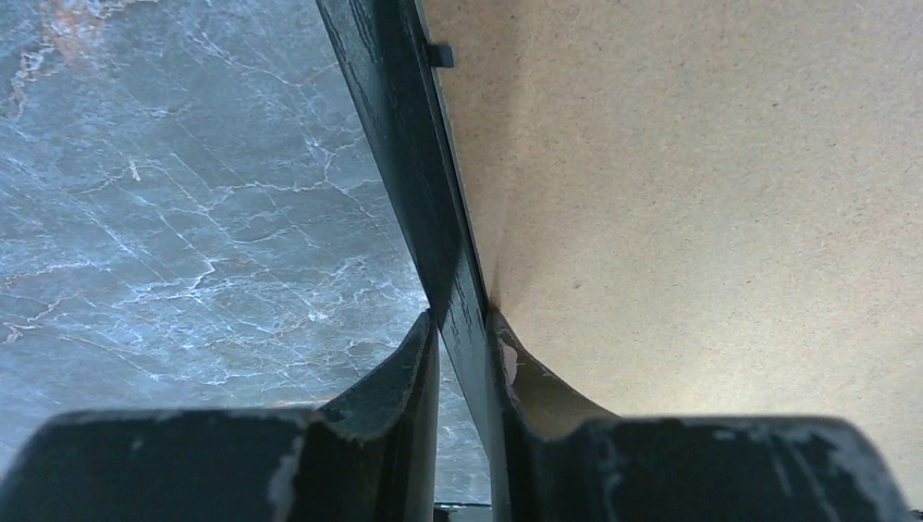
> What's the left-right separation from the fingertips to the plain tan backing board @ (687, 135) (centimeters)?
5.3 centimeters right.
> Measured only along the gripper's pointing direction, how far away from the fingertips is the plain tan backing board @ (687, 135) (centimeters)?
1.1 centimeters.
